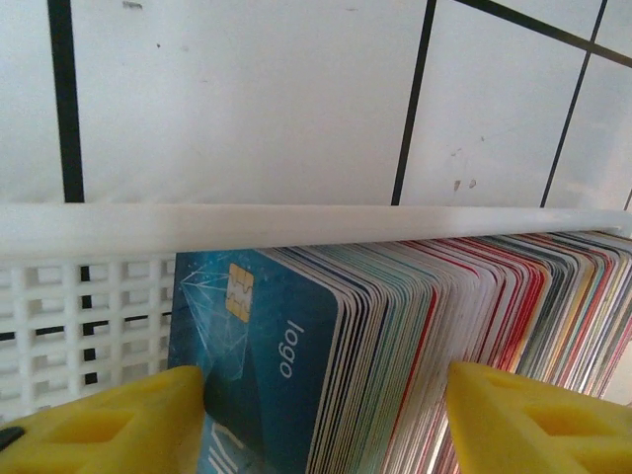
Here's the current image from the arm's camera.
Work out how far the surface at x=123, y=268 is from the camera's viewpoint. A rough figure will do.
It's about 10 centimetres away.
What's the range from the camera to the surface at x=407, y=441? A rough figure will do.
The camera is 9 centimetres from the surface at x=407, y=441.
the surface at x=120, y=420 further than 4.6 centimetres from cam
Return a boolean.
True
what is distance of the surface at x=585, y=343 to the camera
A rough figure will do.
13 centimetres or so.
